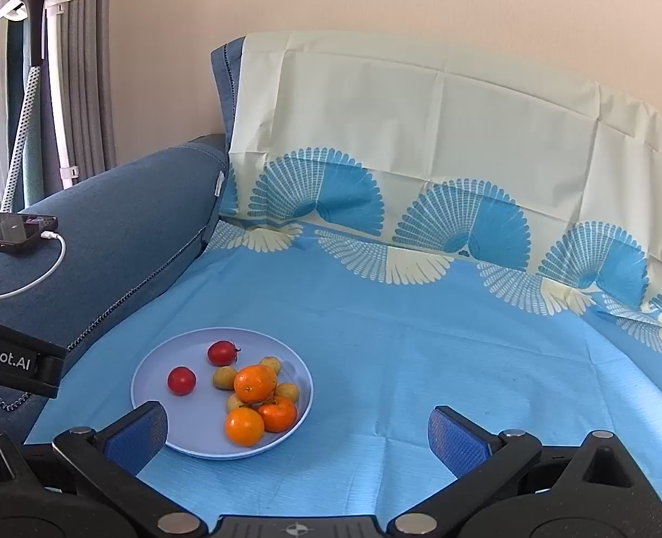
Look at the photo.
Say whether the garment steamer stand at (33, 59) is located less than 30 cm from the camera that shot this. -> Nope
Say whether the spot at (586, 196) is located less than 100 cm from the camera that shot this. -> Yep
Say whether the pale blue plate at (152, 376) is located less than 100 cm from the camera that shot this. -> Yep
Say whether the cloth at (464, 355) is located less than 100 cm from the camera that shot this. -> Yep
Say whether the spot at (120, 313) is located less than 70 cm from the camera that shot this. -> Yep
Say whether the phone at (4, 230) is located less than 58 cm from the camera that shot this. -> Yep
